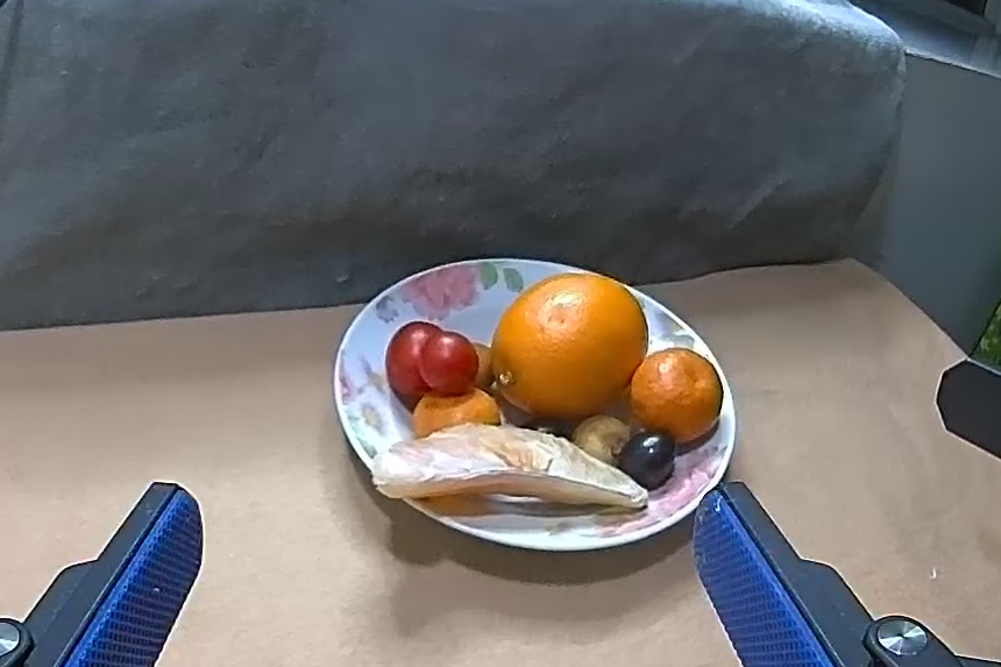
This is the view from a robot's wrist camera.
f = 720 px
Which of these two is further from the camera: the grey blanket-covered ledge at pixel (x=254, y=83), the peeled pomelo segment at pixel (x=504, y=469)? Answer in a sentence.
Of the grey blanket-covered ledge at pixel (x=254, y=83) and the peeled pomelo segment at pixel (x=504, y=469), the more distant from the viewpoint is the grey blanket-covered ledge.
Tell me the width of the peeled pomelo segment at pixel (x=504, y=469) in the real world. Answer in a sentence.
To fit around the peeled pomelo segment at pixel (x=504, y=469), the fingers should spread 2.8 centimeters.
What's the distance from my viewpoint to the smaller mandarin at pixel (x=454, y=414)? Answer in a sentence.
From the viewpoint of this photo, the smaller mandarin at pixel (x=454, y=414) is 28.7 centimeters away.
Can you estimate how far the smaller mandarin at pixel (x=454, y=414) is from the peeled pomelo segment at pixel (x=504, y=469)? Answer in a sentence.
The distance separating the peeled pomelo segment at pixel (x=504, y=469) and the smaller mandarin at pixel (x=454, y=414) is roughly 4.3 centimeters.
